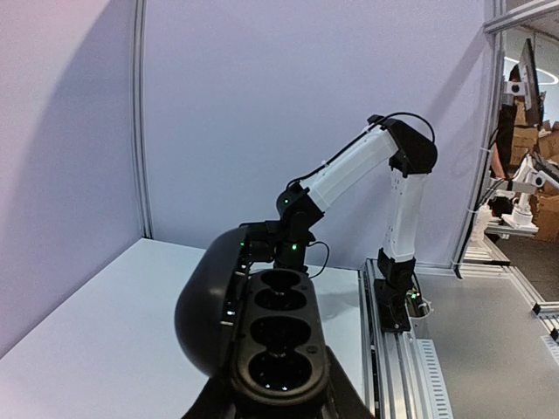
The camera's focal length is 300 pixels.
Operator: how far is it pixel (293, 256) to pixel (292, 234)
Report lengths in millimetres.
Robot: about 49 millimetres
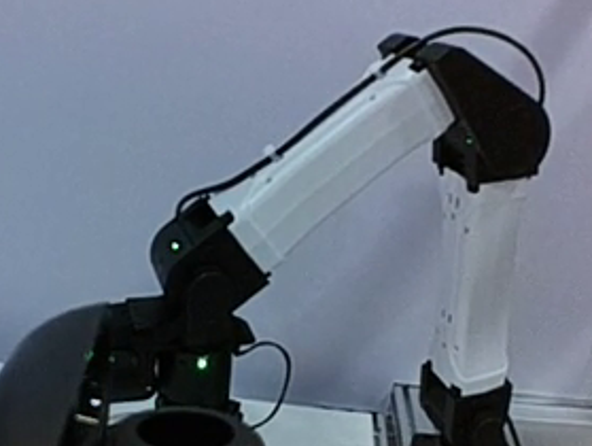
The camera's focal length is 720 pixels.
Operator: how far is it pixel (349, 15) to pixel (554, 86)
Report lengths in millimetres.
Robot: about 246 millimetres
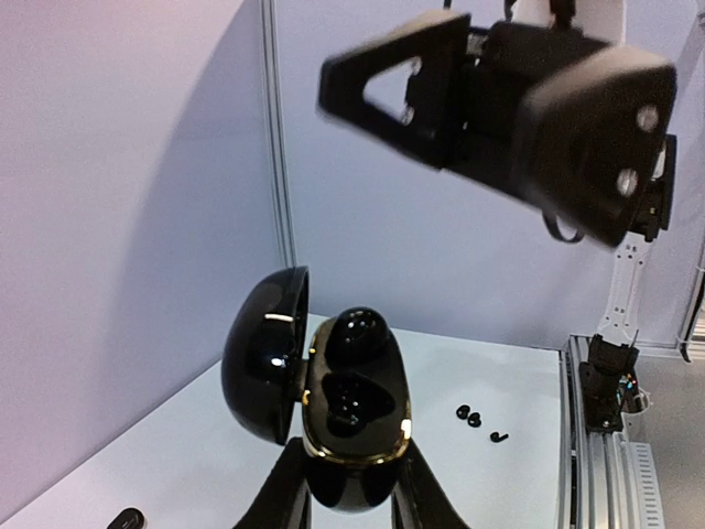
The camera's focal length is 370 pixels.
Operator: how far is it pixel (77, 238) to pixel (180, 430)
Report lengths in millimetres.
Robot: about 370 millimetres
